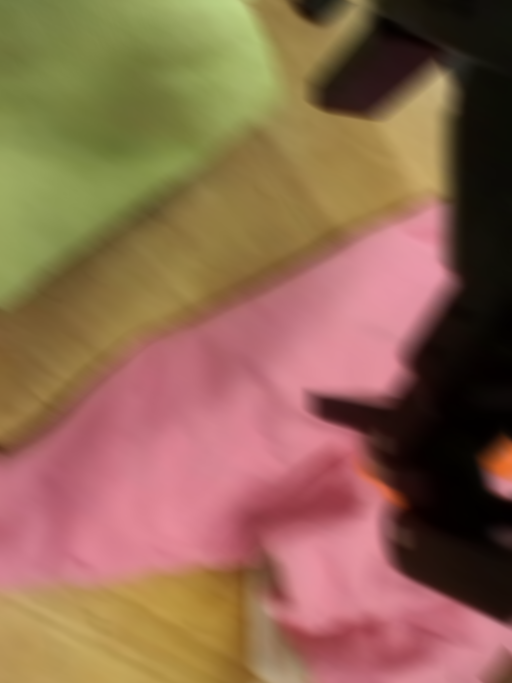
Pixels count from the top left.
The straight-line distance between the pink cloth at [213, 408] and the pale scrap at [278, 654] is 16 cm.
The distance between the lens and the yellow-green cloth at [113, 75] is 20 cm.
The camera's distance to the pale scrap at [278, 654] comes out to 29 cm.
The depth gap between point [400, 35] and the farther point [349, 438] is 16 cm.
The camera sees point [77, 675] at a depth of 23 cm.
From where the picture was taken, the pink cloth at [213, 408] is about 25 cm away.
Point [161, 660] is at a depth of 26 cm.
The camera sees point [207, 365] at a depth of 25 cm.
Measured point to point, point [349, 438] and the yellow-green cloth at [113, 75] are 20 cm apart.
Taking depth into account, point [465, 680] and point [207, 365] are 20 cm apart.
